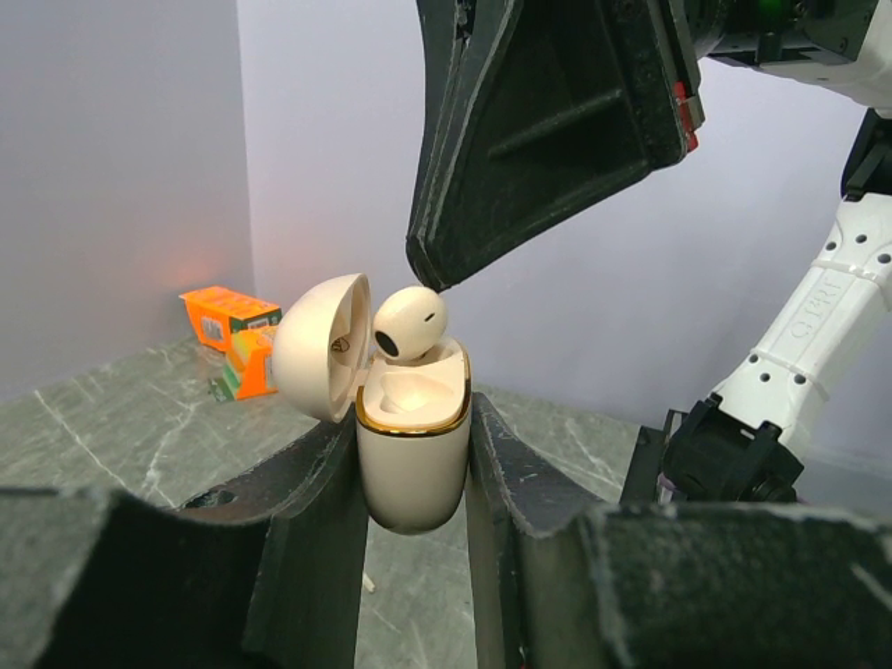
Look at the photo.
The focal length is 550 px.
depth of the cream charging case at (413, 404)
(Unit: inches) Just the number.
4.3
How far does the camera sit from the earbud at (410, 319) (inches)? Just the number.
4.7
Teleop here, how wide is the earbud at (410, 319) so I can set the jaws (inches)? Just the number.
0.7
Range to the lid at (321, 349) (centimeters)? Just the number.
9.8
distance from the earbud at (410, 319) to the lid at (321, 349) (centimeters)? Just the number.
2.6
